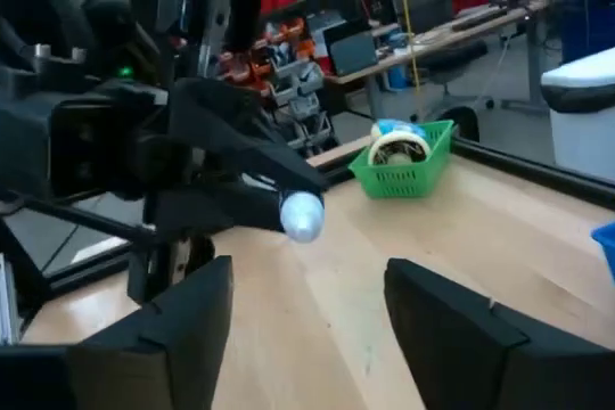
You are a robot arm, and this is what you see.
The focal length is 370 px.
Operator: Does the end effector need a leftward or rightward shift to align with the blue basket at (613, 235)?
Robot: right
Operator: How much more must the gripper move forward for its fingers to be level with the blue basket?
Robot: 144 millimeters
